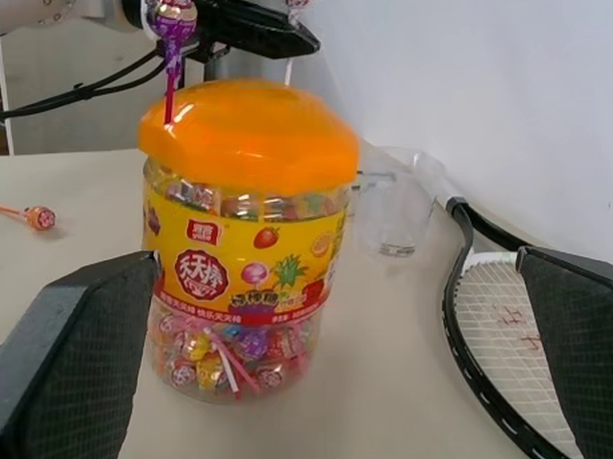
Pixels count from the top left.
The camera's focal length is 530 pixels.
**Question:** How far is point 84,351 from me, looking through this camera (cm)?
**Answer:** Roughly 6.8 centimeters.

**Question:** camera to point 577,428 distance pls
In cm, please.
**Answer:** Maybe 8.0 centimeters.

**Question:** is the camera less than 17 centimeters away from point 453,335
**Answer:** no

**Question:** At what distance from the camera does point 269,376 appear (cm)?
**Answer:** Around 35.3 centimeters.

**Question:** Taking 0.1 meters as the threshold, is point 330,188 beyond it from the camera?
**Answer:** yes

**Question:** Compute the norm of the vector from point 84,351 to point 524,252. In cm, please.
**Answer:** They're about 7.9 centimeters apart.

